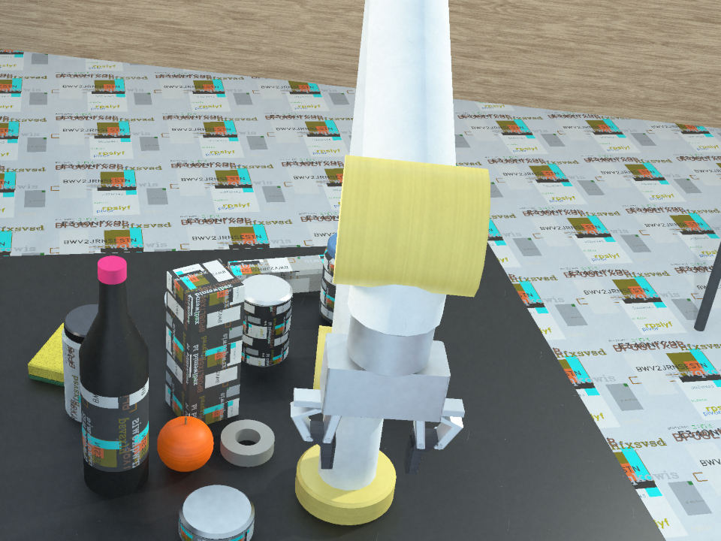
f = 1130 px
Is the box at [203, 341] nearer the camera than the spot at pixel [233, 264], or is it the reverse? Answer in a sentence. The nearer one is the box at [203, 341].
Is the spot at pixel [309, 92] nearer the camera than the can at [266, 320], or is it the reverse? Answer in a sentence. The nearer one is the can at [266, 320].
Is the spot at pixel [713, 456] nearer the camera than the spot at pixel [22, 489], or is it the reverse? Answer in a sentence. The nearer one is the spot at pixel [22, 489].
